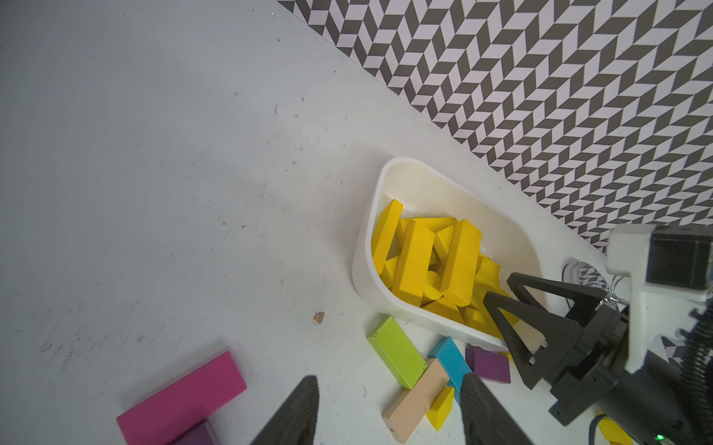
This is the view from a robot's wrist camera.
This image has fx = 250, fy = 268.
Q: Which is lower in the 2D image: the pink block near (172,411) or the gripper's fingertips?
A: the pink block near (172,411)
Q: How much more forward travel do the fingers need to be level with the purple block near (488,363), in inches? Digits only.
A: 5
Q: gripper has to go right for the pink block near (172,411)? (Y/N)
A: N
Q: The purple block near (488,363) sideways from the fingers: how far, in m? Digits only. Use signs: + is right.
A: 0.13
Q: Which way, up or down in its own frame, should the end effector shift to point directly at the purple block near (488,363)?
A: down
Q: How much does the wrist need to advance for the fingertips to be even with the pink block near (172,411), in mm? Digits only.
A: 32
